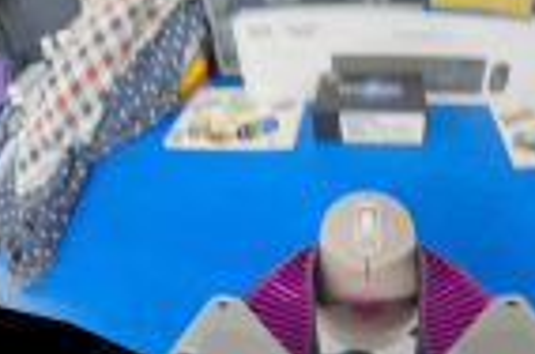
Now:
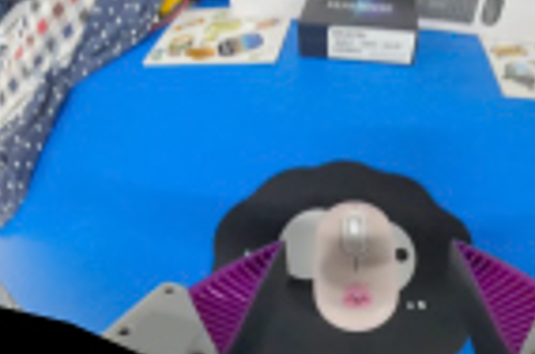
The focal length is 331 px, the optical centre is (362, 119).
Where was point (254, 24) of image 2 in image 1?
[269, 106]
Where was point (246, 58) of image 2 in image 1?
[264, 143]
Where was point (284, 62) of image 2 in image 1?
[301, 146]
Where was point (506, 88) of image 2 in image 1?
[516, 158]
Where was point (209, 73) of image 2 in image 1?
[229, 157]
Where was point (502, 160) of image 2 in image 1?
[513, 232]
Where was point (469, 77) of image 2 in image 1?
[479, 150]
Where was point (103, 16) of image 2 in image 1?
[121, 97]
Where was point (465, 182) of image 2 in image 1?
[476, 258]
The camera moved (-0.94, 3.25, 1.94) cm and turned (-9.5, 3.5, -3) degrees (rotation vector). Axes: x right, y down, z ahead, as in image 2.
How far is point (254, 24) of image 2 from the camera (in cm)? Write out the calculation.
In image 1: (269, 106)
Lens distortion: too large to triangulate
Depth by eye: about 46.7 cm
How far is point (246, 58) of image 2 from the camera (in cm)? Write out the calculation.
In image 1: (264, 143)
Lens distortion: too large to triangulate
Depth by eye: about 41.0 cm
